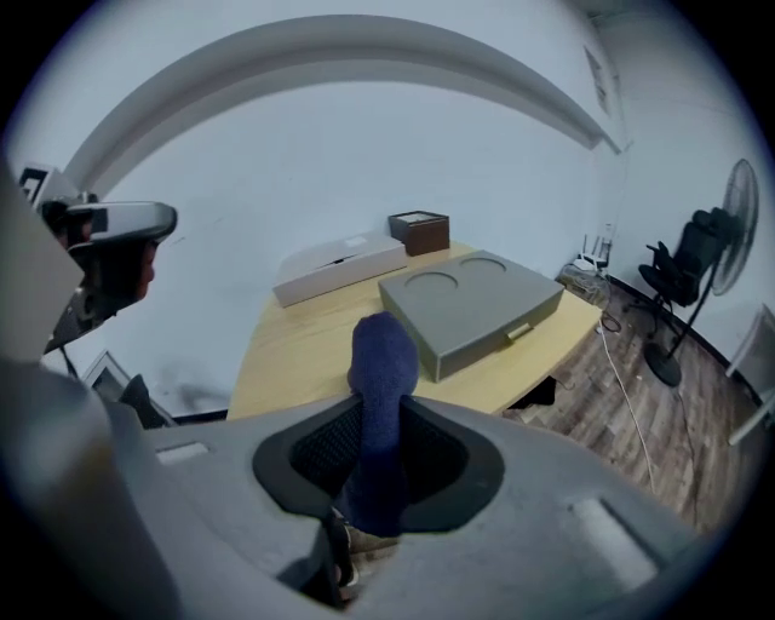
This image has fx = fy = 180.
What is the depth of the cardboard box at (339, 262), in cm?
41.6
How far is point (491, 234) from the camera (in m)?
0.782
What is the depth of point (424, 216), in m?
0.587
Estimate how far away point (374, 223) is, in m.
0.609
